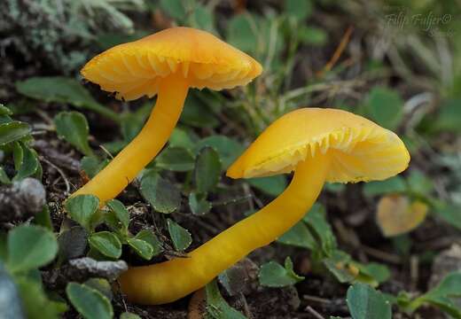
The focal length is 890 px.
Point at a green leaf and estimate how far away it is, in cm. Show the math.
Location: (62, 93)
Edges: (17, 81), (118, 114)
Span in pixels = √((118 - 17)² + (114 - 81)²) = 106 px
True span ≈ 2.0 cm
Distance = focal length × true span / span in pixels = 890 × 2.0 / 106 = 16.8 cm
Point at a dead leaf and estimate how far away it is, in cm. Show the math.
Location: (399, 214)
Edges: (376, 218), (427, 209)
Span in pixels = √((427 - 376)² + (218 - 209)²) = 52 px
True span ≈ 1.1 cm
Distance = focal length × true span / span in pixels = 890 × 1.1 / 52 = 18.8 cm
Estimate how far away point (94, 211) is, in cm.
12.5
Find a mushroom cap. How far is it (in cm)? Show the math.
Location: (324, 136)
Edges: (246, 149), (404, 147)
Span in pixels = √((404 - 246)² + (149 - 147)²) = 158 px
True span ≈ 2.2 cm
Distance = focal length × true span / span in pixels = 890 × 2.2 / 158 = 12.4 cm
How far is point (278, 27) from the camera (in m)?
0.21
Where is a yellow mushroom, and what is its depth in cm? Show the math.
Location: (271, 156)
Edges: (130, 299), (375, 124)
Span in pixels = √((375 - 130)² + (299 - 124)²) = 301 px
True span ≈ 4.4 cm
Distance = focal length × true span / span in pixels = 890 × 4.4 / 301 = 13.0 cm
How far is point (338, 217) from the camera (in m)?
0.19
